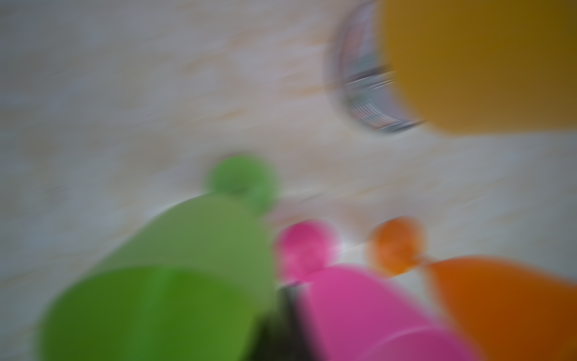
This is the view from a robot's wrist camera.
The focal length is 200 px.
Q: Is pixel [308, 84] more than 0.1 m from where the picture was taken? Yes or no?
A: Yes.
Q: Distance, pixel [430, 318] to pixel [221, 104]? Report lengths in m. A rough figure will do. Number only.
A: 0.23
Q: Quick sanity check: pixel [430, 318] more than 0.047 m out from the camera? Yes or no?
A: Yes.
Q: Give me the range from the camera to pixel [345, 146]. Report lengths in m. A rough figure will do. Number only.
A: 0.25
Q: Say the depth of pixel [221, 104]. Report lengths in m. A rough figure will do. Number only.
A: 0.22
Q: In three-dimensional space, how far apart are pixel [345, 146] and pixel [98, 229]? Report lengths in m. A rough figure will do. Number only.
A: 0.29
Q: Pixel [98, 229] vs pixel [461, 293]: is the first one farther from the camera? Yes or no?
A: Yes.
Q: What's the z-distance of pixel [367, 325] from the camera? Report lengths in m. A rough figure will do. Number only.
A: 0.09
